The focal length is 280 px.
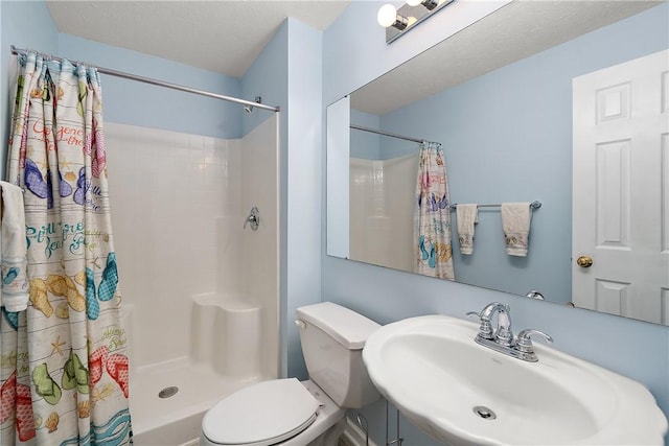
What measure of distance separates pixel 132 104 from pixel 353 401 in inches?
92.1

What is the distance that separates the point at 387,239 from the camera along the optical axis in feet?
4.27

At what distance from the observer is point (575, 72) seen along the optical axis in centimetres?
74

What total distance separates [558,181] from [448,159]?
355 millimetres

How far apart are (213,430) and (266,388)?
276mm

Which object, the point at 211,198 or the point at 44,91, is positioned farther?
the point at 211,198

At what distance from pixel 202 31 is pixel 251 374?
2191 mm

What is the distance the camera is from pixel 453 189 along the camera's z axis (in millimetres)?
1033

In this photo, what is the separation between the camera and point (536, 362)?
0.71 meters

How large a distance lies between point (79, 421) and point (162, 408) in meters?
0.52

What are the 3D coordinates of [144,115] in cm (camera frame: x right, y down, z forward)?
(-138, -78, 206)

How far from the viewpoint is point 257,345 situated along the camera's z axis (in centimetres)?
187

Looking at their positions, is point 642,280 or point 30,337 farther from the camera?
point 30,337

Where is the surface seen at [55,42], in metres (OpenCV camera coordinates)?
(-1.71, -1.11, 1.74)

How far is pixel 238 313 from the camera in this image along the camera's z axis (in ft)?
6.08

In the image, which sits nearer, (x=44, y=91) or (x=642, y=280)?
(x=642, y=280)

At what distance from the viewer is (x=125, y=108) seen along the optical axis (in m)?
2.00

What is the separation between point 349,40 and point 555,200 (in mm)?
1281

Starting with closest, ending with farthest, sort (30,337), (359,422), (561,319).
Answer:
(561,319) → (30,337) → (359,422)

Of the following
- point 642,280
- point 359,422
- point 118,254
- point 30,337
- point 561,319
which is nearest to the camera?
point 642,280

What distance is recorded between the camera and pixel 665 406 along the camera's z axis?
594mm

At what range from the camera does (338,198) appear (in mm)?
1590

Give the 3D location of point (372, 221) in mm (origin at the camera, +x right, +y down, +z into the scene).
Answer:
(189, -5, 1405)
